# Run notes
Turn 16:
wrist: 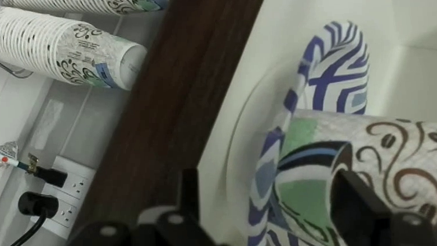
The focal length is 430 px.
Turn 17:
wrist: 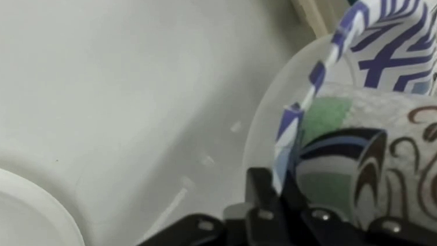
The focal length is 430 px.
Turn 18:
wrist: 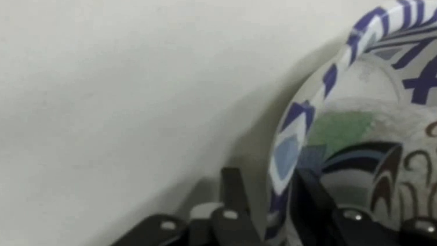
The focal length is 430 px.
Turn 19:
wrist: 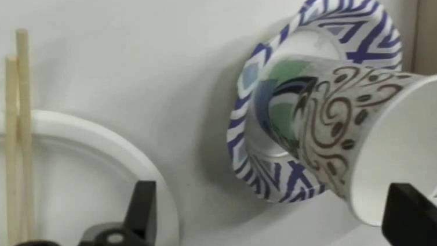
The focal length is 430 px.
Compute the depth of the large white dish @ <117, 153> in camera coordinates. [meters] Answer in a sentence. The scene depth at the large white dish @ <117, 153> is 0.249 meters.
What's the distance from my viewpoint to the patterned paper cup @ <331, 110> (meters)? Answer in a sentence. The camera sees the patterned paper cup @ <331, 110> at a depth of 0.230 meters.
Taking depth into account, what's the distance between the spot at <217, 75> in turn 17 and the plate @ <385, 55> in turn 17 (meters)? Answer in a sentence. distance from the spot at <217, 75> in turn 17 to the plate @ <385, 55> in turn 17 is roughly 0.159 meters
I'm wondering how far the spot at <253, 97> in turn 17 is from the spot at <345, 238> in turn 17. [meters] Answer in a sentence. The 3D distance between the spot at <345, 238> in turn 17 and the spot at <253, 97> in turn 17 comes to 0.293 meters.
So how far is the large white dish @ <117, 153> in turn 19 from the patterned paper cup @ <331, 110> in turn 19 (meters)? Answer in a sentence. A string stretched from the large white dish @ <117, 153> in turn 19 to the patterned paper cup @ <331, 110> in turn 19 would measure 0.123 meters.
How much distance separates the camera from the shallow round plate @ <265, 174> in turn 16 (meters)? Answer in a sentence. The camera sees the shallow round plate @ <265, 174> in turn 16 at a depth of 0.174 meters.
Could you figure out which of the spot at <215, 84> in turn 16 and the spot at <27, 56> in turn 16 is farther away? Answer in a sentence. Comparing the spot at <27, 56> in turn 16 and the spot at <215, 84> in turn 16, the more distant object is the spot at <27, 56> in turn 16.
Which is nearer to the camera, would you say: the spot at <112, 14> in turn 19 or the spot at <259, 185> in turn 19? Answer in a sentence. Out of the spot at <112, 14> in turn 19 and the spot at <259, 185> in turn 19, closest to the camera is the spot at <112, 14> in turn 19.
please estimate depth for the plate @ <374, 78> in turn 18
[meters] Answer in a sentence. Seen from the camera, the plate @ <374, 78> in turn 18 lies at a depth of 0.228 meters.
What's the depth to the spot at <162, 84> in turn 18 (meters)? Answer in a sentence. The z-distance from the camera to the spot at <162, 84> in turn 18 is 0.158 meters.
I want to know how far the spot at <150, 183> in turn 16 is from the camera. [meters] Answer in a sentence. The picture puts the spot at <150, 183> in turn 16 at a depth of 0.202 meters.
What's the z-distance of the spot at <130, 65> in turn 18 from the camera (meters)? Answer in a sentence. The camera sees the spot at <130, 65> in turn 18 at a depth of 0.149 meters.
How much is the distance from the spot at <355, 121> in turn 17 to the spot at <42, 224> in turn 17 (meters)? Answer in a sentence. The vector from the spot at <355, 121> in turn 17 to the spot at <42, 224> in turn 17 has a length of 0.227 meters.
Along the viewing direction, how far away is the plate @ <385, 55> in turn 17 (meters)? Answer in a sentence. The distance between the camera and the plate @ <385, 55> in turn 17 comes out to 0.227 meters.
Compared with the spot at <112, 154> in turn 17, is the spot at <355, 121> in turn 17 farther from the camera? No.
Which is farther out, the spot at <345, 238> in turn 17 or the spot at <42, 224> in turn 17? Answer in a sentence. Given the spot at <345, 238> in turn 17 and the spot at <42, 224> in turn 17, the farther one from the lens is the spot at <42, 224> in turn 17.
